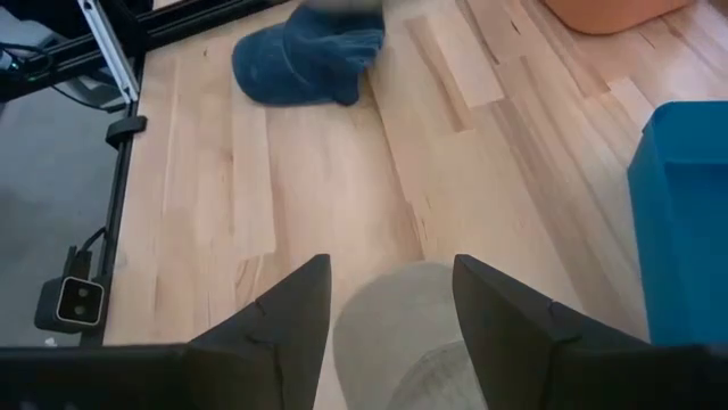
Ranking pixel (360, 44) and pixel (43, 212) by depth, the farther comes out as pixel (43, 212).
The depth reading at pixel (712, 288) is 277 millimeters.
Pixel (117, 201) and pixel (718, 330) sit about 603 millimeters from each other.
